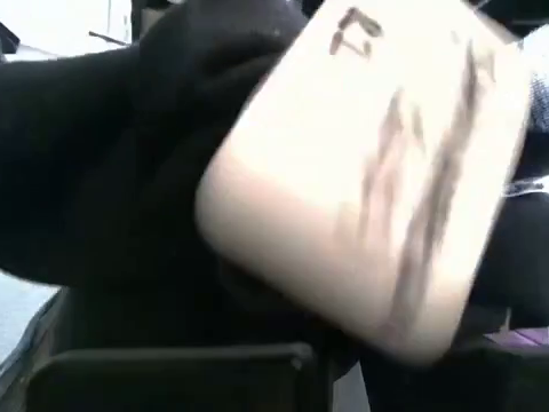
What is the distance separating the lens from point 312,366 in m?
0.04

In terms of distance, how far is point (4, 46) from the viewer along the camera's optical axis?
1.671 feet

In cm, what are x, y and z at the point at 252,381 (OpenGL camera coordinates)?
(-0.2, -1.7, -3.6)

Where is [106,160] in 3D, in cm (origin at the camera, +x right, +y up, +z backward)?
(-3.6, 1.0, -8.3)

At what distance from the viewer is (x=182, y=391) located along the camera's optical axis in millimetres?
37

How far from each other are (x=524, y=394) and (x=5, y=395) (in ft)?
0.98

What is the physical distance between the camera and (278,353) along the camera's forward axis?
3.6 centimetres

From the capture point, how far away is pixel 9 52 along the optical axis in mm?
517

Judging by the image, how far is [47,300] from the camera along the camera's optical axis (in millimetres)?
309

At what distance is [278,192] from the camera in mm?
57

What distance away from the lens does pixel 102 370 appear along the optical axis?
37 mm
